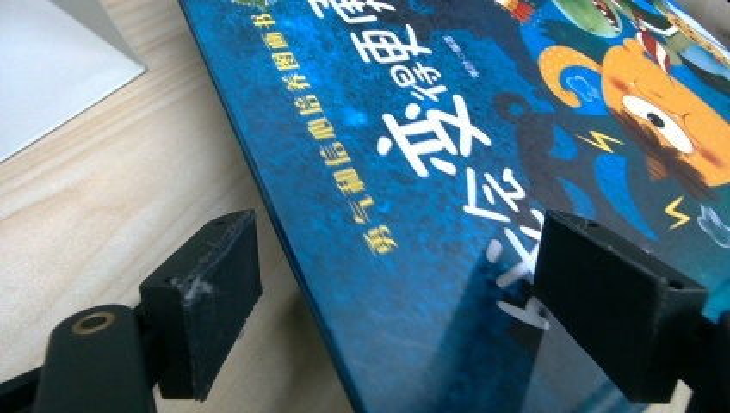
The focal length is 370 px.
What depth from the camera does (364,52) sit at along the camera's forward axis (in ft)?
0.478

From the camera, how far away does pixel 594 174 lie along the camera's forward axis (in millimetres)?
142

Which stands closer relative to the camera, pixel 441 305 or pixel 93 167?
pixel 441 305

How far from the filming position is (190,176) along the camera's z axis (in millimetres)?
136

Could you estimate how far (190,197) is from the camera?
0.132m

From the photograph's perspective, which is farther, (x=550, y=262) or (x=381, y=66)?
(x=381, y=66)

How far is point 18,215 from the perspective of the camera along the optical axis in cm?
11.4

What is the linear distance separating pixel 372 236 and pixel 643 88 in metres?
0.186

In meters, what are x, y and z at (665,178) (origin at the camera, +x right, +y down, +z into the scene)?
(0.128, -0.012, 0.156)

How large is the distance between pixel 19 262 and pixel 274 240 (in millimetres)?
74

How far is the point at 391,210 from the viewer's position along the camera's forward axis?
10.0cm

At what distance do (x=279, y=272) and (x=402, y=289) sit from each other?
55mm

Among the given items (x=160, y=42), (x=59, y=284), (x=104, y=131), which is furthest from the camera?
(x=160, y=42)

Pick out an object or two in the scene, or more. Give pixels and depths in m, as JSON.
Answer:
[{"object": "blue book", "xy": [446, 129], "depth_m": 0.130}, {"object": "white folding book rack", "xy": [52, 59], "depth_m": 0.140}]

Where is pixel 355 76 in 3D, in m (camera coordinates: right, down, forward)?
(-0.003, -0.046, 0.134)

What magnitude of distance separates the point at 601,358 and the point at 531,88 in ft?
0.425

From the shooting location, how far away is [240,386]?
0.110 metres

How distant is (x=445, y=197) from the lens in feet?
0.353
